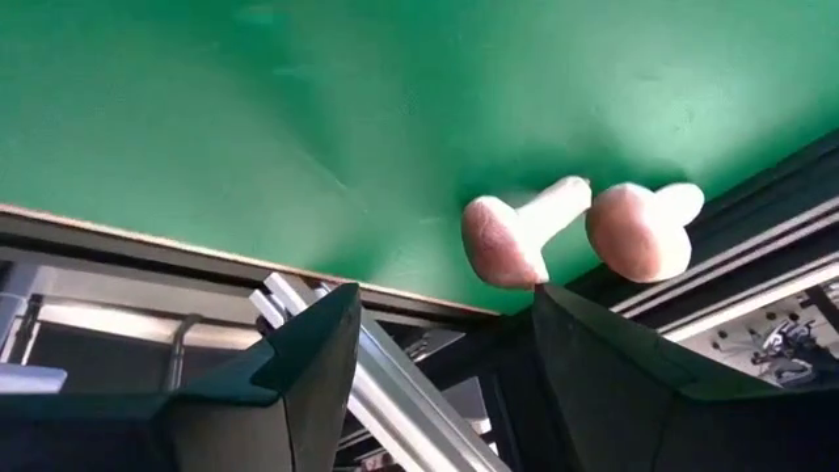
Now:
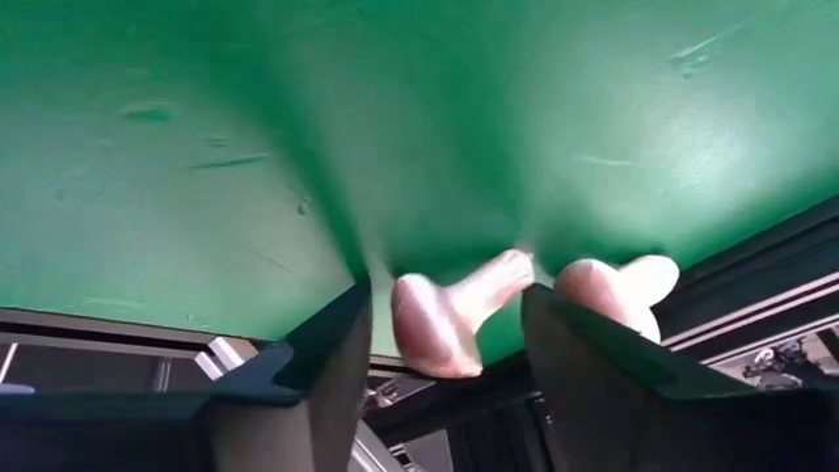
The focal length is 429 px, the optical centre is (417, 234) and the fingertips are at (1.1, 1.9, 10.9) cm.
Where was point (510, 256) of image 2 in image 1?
[572, 181]
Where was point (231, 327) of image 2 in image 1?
[291, 258]
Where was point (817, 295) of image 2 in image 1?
[824, 224]
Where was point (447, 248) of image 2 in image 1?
[502, 176]
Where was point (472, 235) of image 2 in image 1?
[525, 161]
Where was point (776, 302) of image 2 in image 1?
[791, 229]
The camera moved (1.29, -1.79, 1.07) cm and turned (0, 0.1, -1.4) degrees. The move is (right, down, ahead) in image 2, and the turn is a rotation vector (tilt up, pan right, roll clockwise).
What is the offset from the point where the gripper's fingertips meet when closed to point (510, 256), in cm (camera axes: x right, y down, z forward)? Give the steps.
In image 1: (572, 181)
Lens distortion: small
Corrected for the turn = (572, 181) rotated by (0, -0.1, 1.4) degrees = (572, 185)
Parallax in y = 185 - 256 = -71 px
Pixels from centre = 185 - 234 = -49 px
Depth = (focal length × move down - pixels from centre × move ahead) / parallax = (429 × (-1.79) - (-49) × 1.07) / (-71) = (-767.91 - (-52.43)) / (-71) = -715.48 / (-71) = 10.1 cm
Right of the camera = (x - centre x) × depth / focal length = (510 - 417) × 10.1 / 429 = 2.2 cm
Down from the camera = (y - centre y) × depth / focal length = (256 - 234) × 10.1 / 429 = 0.5 cm
From the fingertips = (right, down, depth) - fingertips = (2.2, 0.5, 10.1) - (1.1, 1.9, 10.9) = (1.1, -1.4, -0.8) cm
Is that point where the fingertips would close? maybe
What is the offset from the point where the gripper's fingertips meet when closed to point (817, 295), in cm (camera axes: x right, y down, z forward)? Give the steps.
In image 1: (824, 224)
Lens distortion: small
Corrected for the turn = (824, 224) rotated by (0, -0.1, 1.4) degrees = (823, 234)
Parallax in y = 234 - 295 = -61 px
Pixels from centre = 234 - 234 = 0 px
Depth = (focal length × move down - pixels from centre × move ahead) / parallax = (429 × (-1.79) - 0 × 1.07) / (-61) = (-767.91 - 0) / (-61) = -767.91 / (-61) = 12.6 cm
Right of the camera ≈ 11.9 cm
Down from the camera ≈ 1.8 cm
From the fingertips = (right, down, depth) - fingertips = (11.9, 1.8, 12.6) - (1.1, 1.9, 10.9) = (10.8, -0.1, 1.7) cm
Is that point where the fingertips would close? no
